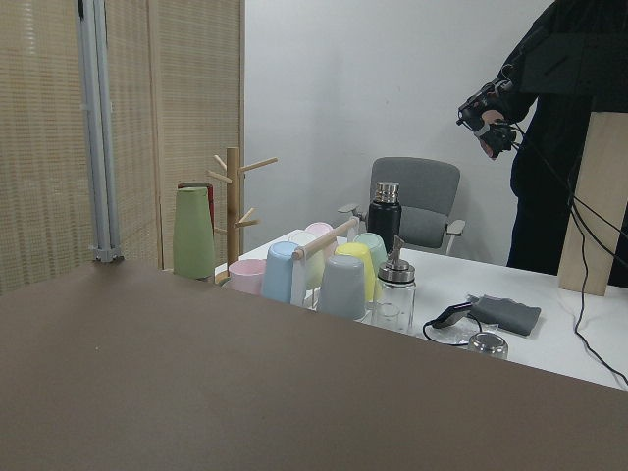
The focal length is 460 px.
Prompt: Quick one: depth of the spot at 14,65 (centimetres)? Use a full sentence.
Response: Relative to the camera, the spot at 14,65 sits at a depth of 106.1 cm.

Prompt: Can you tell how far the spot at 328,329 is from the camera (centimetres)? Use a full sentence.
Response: Relative to the camera, the spot at 328,329 sits at a depth of 58.9 cm.

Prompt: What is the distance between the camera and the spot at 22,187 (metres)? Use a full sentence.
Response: The distance from the camera to the spot at 22,187 is 1.139 m.

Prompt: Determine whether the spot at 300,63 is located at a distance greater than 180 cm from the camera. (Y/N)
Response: Y

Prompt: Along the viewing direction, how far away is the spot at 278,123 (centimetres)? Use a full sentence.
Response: From the viewpoint of this photo, the spot at 278,123 is 269.0 cm away.

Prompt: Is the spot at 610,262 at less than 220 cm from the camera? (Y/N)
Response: Y

